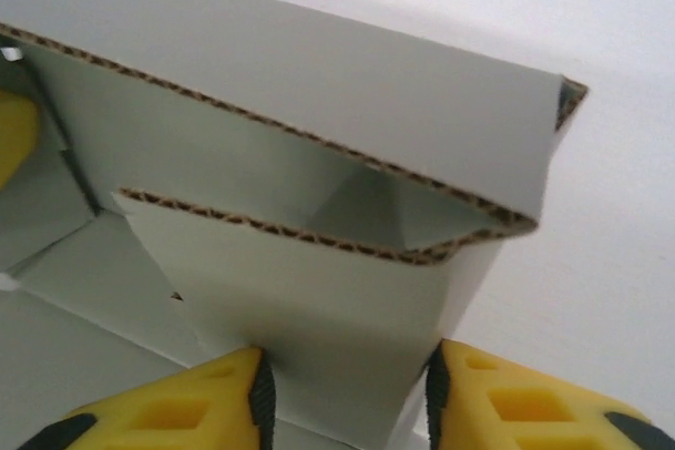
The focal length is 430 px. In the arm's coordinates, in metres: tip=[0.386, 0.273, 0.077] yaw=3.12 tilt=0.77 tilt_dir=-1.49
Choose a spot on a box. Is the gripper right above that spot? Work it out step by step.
Box: pixel (321, 305)
Going straight down, the gripper lands at: (350, 368)
Gap right in the image ≈ -0.001 m
Gap up in the image ≈ 0.011 m
Image right, in the arm's axes = (cos(yaw), sin(yaw)) = (cos(3.12), sin(3.12)) = (-1.000, 0.022)
Image up, in the arm's axes = (-sin(yaw), cos(yaw)) = (-0.022, -1.000)
Move = gap right × image right + gap up × image up = -0.001 × (-1.000, 0.022) + 0.011 × (-0.022, -1.000) = (0.001, -0.011) m
Goal = tip + move = (0.386, 0.273) + (0.001, -0.011) = (0.387, 0.262) m
Length of the move = √(0.001² + (-0.011)²) = 0.011 m
Lined up (within 0.02 m)? 0.011 < 0.02, so yes
